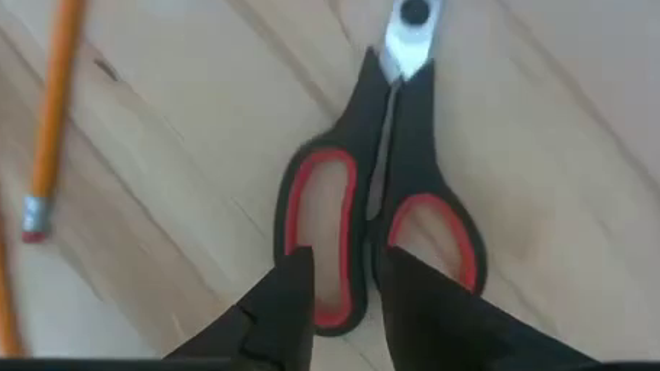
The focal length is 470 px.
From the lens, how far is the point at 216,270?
0.585ft

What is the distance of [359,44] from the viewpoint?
16.8 cm

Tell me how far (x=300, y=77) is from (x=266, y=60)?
0.047 feet

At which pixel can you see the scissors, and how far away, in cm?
[380,194], 16.9 cm

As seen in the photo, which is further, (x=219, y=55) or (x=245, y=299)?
(x=219, y=55)

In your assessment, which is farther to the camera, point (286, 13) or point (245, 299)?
point (286, 13)

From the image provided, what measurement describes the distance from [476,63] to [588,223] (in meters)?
0.07

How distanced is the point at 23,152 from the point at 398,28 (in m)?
0.15

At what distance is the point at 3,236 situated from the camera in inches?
7.24

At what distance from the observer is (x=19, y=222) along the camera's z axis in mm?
183

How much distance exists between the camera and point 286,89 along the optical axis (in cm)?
17.1

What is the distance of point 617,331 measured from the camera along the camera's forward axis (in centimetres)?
16.9

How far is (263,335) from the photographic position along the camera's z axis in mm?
64

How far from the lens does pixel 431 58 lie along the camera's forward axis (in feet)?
0.54

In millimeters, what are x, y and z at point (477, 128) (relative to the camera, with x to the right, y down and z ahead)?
(51, -20, 167)

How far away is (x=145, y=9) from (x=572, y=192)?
16.7 cm

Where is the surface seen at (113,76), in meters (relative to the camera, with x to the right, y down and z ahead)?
(-0.083, -0.042, 0.176)
